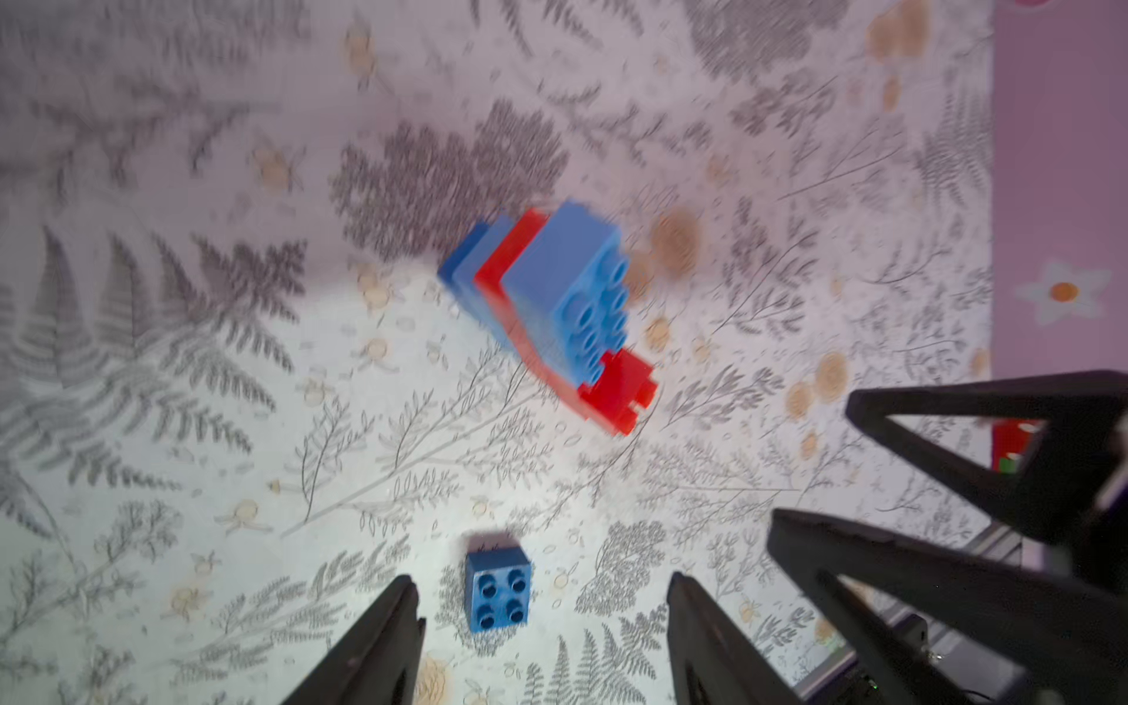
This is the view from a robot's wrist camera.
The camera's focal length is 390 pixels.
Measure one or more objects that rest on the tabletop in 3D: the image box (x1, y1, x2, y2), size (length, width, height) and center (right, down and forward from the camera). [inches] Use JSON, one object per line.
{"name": "small blue toy brick", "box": [465, 548, 532, 633], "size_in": [1.4, 1.3, 0.8], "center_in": [-1.4, 4.7, 8.2]}

